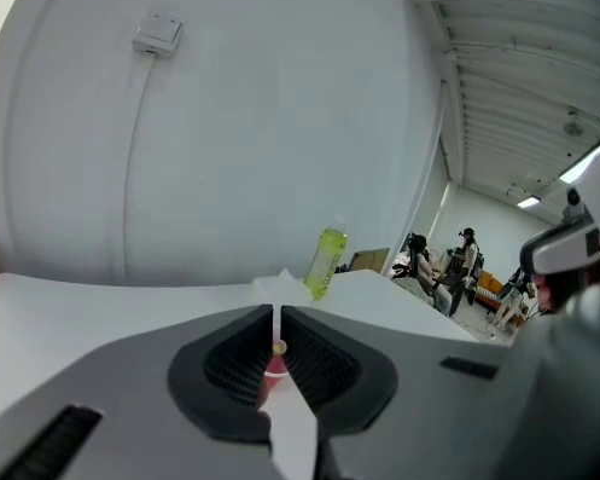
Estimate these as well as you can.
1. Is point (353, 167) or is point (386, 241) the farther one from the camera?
point (386, 241)
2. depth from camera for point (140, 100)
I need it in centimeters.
around 20 cm
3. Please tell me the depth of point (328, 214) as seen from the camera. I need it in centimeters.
around 72 cm
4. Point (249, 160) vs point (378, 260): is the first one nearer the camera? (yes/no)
yes
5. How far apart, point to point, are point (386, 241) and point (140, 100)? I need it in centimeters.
around 158 cm
